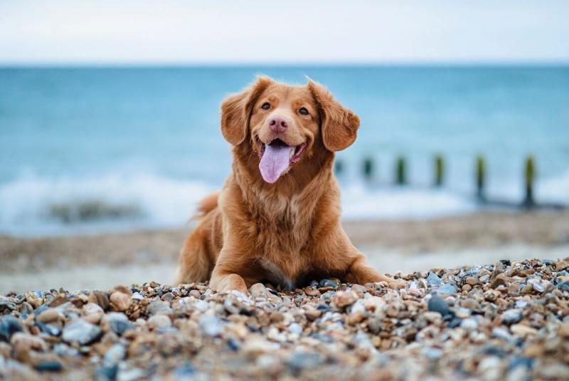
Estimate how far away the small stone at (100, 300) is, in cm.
385.5
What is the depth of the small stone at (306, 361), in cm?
262.3
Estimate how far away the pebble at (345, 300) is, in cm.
377.4
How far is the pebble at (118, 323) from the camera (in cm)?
336.5
